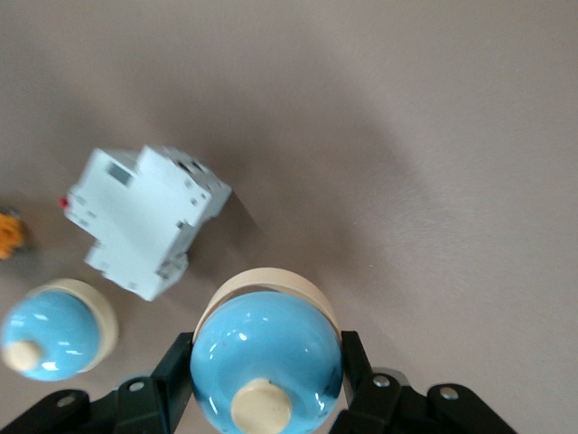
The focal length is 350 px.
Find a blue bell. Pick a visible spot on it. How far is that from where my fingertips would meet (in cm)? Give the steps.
Where the fingertips would meet: pixel (268, 345), depth ≈ 16.4 cm
Blue bell: pixel (266, 357), depth ≈ 11.5 cm
Ahead = object depth − fingertip depth = 11.5 − 16.4 = -4.9 cm
Right of the fingertips ≈ 0.3 cm
Down from the fingertips ≈ -1.4 cm
Straight-line distance = √(ahead² + right² + down²) = √((-4.9)² + 0.3² + (-1.4)²) = 5.1 cm
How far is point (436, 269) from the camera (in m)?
0.201
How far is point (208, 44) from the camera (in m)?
0.199
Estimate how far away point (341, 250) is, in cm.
20.8
